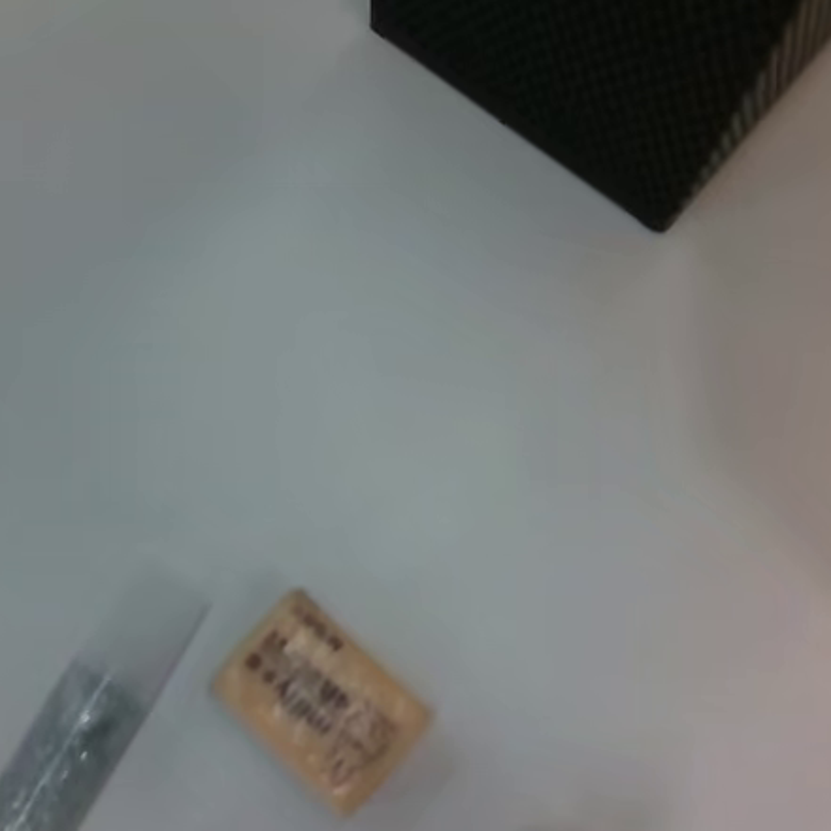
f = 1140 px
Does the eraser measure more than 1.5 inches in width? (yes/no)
no

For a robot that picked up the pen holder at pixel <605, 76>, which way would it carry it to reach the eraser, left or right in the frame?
left

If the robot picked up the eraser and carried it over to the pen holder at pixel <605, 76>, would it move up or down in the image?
up

